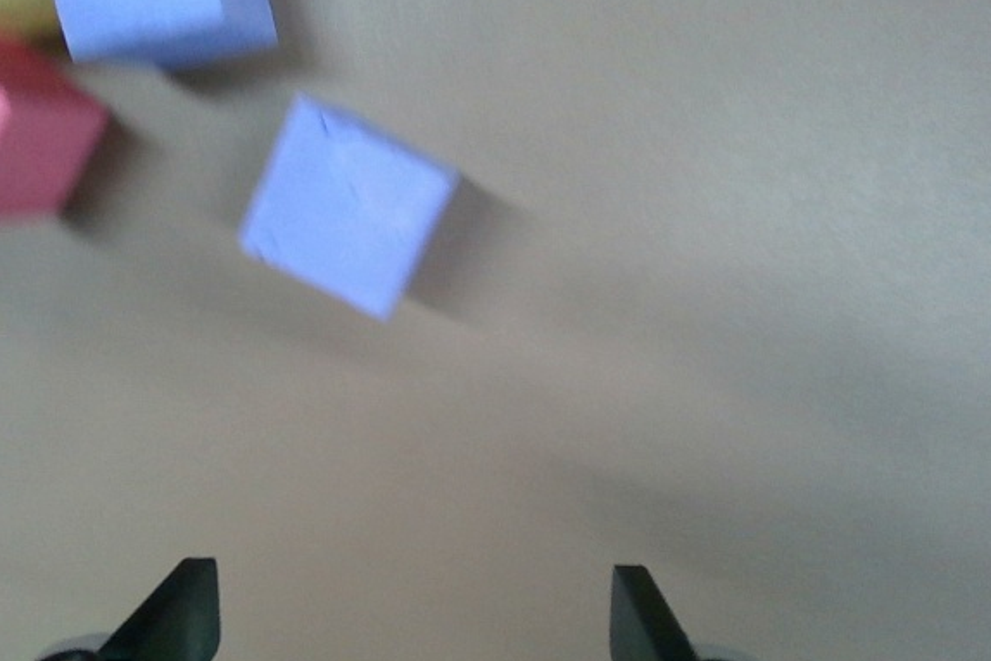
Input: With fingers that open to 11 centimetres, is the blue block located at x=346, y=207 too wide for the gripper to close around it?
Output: no
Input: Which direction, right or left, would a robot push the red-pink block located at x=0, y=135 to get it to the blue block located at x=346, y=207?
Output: right
